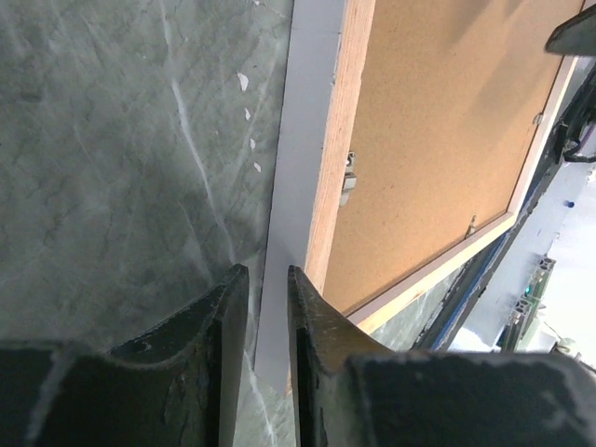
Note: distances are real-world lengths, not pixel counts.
point x=4, y=163 distance from point x=57, y=275	0.032 meters
viewer distance to point x=72, y=278	0.105 meters
depth to point x=206, y=363	0.071 meters
farther one between point x=57, y=275 and point x=373, y=60	point x=373, y=60
point x=430, y=314 minus point x=4, y=163 depth	0.301 meters
point x=95, y=258 range from camera	0.108 meters
